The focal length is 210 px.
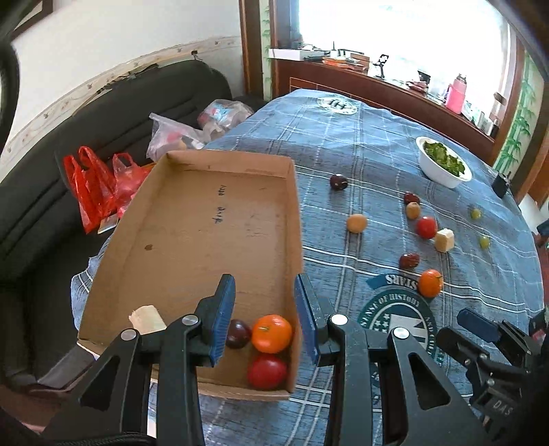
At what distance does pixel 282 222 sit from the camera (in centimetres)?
26.8

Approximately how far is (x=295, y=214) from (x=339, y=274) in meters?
0.09

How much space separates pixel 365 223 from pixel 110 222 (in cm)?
89.6

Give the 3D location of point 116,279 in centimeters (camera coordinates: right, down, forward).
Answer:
(-16.9, 6.2, 19.4)

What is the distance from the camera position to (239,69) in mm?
1223

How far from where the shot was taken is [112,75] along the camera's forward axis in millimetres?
707

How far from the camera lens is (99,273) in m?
0.17

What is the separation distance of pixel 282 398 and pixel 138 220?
0.26 m

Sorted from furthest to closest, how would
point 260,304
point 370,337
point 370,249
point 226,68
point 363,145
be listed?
point 226,68 > point 363,145 > point 370,249 > point 260,304 > point 370,337

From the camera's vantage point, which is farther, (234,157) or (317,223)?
(234,157)

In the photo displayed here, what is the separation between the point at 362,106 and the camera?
538mm

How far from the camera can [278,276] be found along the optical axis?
221 millimetres

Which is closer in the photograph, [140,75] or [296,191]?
[296,191]

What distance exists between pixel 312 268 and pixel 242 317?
95 millimetres

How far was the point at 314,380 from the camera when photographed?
15.3 centimetres

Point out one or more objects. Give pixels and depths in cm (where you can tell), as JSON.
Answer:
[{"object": "wooden ledge", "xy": [377, 89], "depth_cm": 65.6}, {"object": "black sofa", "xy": [69, 154]}, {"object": "pale chunk", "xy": [146, 317], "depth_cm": 15.5}, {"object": "cardboard tray", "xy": [192, 240], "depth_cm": 24.2}, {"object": "pink bottle", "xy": [456, 94]}, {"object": "red tomato", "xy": [267, 371], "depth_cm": 14.1}]

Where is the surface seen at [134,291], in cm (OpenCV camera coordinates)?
(-14.4, 7.3, 19.5)

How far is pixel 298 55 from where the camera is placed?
775 mm
